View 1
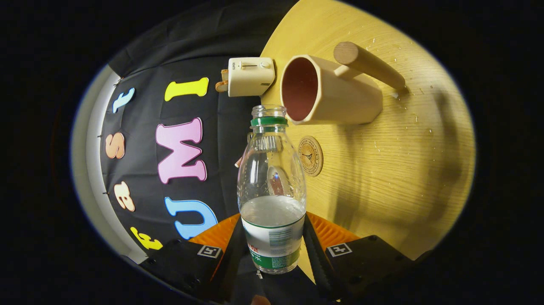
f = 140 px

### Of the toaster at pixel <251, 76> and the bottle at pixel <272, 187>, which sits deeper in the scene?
the toaster

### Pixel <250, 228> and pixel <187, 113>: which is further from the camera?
pixel <187, 113>

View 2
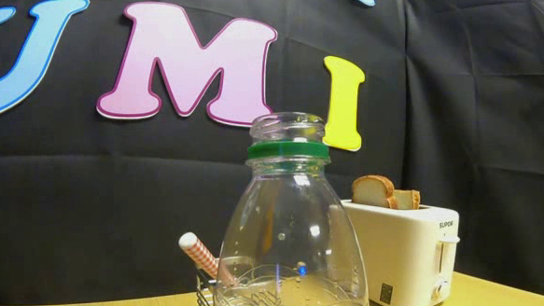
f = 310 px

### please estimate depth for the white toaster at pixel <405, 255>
35.1 cm

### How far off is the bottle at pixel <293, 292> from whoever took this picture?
8.9 cm

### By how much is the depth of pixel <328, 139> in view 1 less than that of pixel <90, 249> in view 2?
9.8 cm

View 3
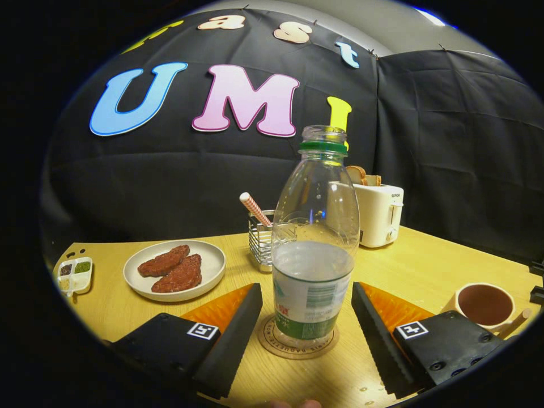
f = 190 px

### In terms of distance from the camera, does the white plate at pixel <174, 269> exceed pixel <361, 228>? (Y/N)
N

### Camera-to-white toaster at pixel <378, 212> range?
36.4 cm

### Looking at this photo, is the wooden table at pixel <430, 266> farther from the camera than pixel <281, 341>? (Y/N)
Y

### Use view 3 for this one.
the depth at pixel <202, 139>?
45.8 cm

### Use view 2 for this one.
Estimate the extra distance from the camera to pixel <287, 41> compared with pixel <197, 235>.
20.8 cm

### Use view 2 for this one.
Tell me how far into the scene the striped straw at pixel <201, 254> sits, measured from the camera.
20.6 cm

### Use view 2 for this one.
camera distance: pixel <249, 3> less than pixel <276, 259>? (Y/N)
N

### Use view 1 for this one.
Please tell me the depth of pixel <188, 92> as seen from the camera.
61.5 cm

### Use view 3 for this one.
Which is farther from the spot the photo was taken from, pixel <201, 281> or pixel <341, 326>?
pixel <201, 281>

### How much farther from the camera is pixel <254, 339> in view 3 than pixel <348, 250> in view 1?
9.1 cm

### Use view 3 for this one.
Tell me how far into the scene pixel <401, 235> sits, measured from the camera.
47.3 cm

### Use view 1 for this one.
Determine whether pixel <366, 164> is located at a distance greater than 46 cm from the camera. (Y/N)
N

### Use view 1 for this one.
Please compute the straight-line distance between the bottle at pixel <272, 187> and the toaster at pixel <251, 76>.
46.0 cm

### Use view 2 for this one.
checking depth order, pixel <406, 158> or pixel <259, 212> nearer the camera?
pixel <259, 212>

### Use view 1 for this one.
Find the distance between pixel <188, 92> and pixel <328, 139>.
82.2 cm

